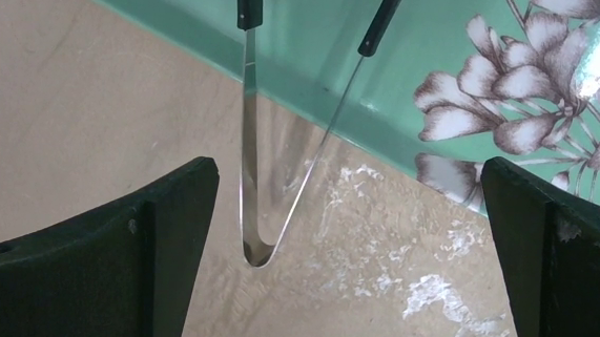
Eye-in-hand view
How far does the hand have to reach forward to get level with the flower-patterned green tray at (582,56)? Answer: 6.3 centimeters
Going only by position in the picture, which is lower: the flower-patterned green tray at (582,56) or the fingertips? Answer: the fingertips
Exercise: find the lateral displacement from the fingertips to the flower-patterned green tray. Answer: 10.1 centimeters to the right
